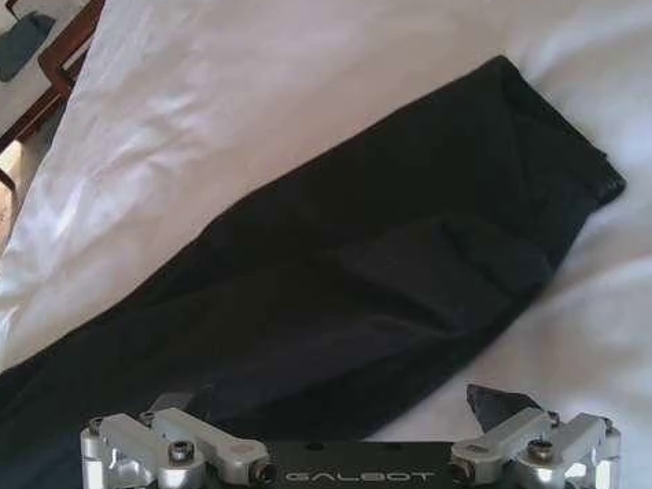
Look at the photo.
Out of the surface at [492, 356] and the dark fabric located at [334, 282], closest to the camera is the surface at [492, 356].
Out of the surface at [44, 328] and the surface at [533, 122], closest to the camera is the surface at [533, 122].
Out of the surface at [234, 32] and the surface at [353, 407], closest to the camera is the surface at [353, 407].
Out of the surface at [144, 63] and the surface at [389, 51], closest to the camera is the surface at [389, 51].
